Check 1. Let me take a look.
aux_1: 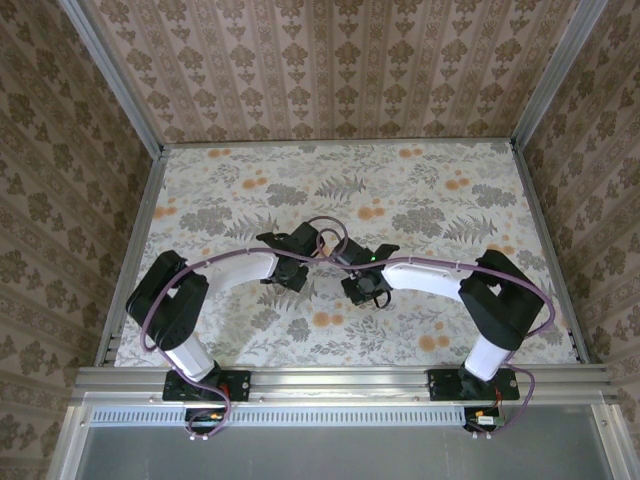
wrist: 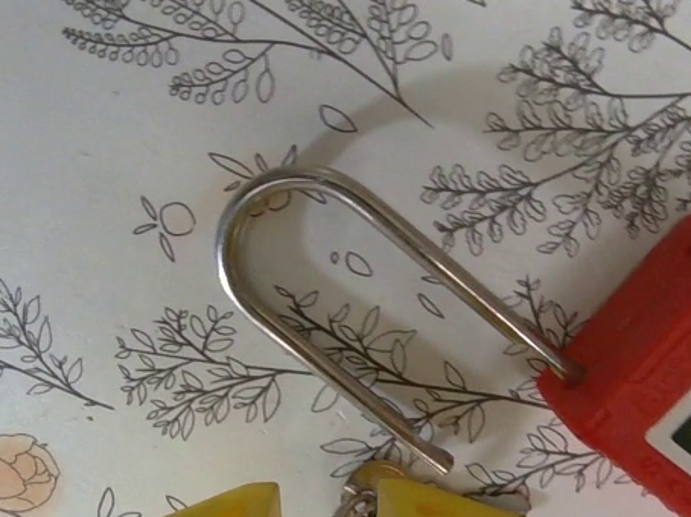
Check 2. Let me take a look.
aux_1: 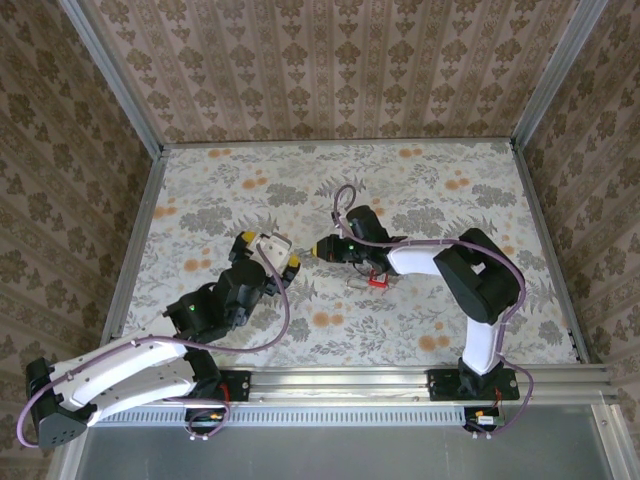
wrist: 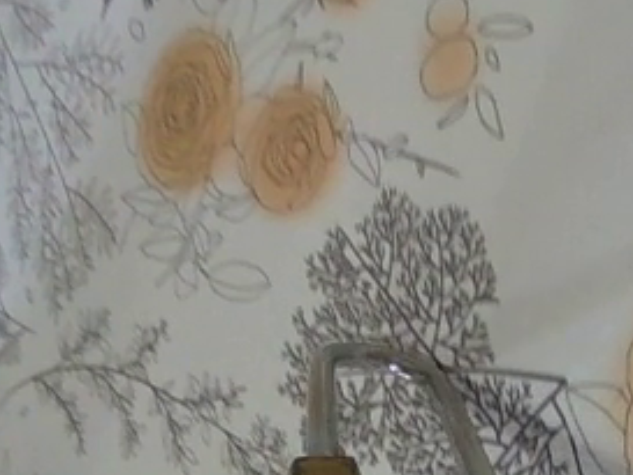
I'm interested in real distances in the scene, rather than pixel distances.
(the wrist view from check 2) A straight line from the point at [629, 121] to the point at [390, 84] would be 0.051 m long.
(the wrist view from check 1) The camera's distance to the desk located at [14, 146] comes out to 0.095 m.
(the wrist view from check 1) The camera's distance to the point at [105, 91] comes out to 0.094 m.
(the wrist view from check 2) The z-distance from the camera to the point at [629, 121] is 0.136 m.
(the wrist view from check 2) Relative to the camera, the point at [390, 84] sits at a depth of 0.173 m.
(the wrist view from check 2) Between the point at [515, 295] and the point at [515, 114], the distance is 0.030 m.
